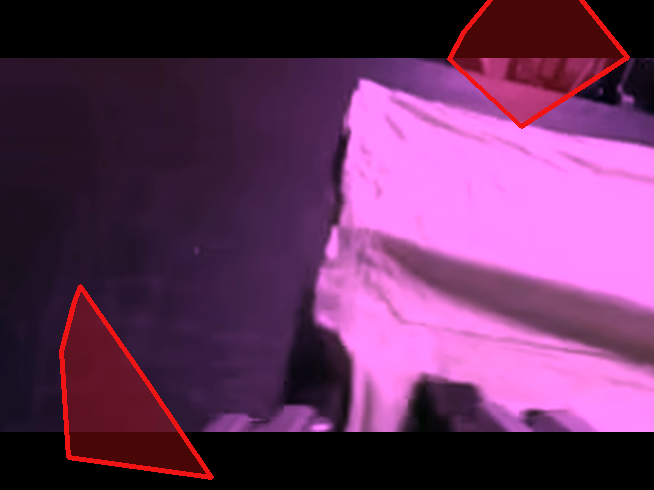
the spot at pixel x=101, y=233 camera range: 29 cm
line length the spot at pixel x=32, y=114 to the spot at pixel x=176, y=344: 18 cm
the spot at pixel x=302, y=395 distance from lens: 23 cm
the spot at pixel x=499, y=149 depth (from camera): 44 cm
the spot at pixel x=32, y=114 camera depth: 36 cm
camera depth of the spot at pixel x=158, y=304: 26 cm
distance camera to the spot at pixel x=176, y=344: 24 cm
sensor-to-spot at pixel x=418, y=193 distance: 36 cm
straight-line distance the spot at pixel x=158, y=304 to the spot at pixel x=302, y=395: 6 cm
